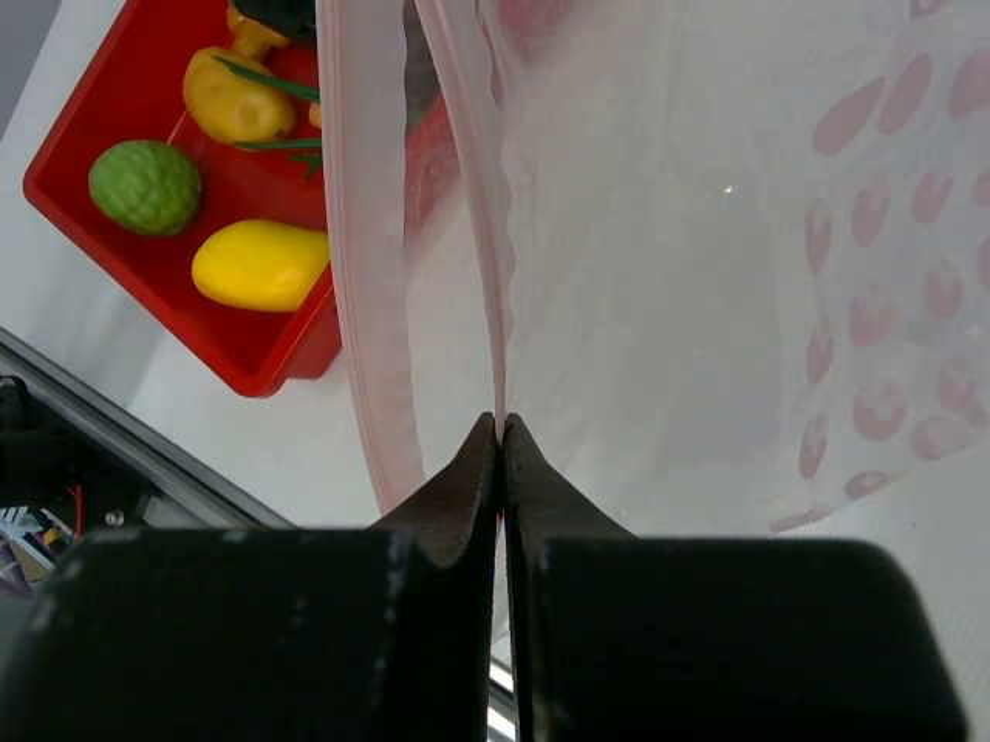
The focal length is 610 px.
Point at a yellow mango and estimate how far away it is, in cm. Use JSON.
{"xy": [259, 263], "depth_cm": 40.9}
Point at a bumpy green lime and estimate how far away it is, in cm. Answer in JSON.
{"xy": [146, 186], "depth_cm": 43.0}
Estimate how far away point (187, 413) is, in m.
0.48
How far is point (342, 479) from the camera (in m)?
0.44
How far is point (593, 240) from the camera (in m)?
0.39
